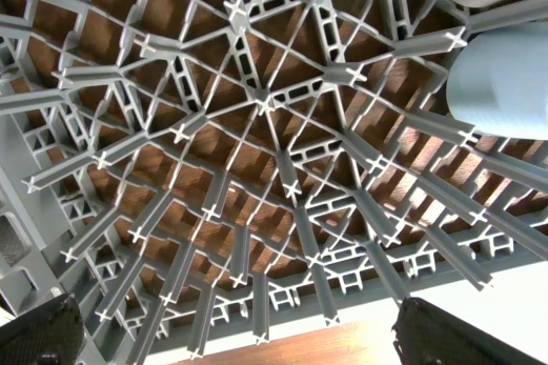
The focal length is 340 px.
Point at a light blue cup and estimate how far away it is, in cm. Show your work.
Location: (512, 85)
Edge pixels: (513, 26), (513, 137)
Span in pixels = 137 - 26 = 111 px
True span ≈ 6.8 cm
Depth = focal length · true span / span in pixels = 340 · 6.8 / 111 = 20.8 cm
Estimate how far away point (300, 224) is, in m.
0.28
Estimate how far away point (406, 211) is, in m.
0.29
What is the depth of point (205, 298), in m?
0.32
